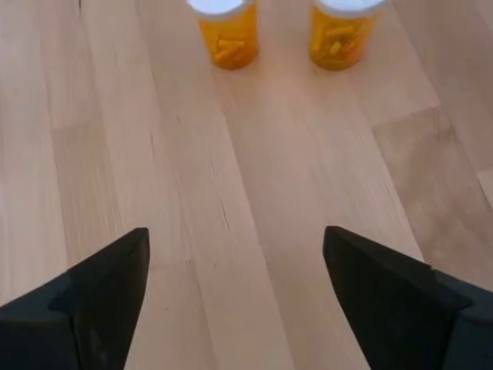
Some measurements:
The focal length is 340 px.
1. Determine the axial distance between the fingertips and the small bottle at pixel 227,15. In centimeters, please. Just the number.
12.0
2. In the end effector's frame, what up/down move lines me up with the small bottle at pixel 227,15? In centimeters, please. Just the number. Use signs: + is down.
-8.0
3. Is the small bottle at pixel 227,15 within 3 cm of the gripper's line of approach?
no
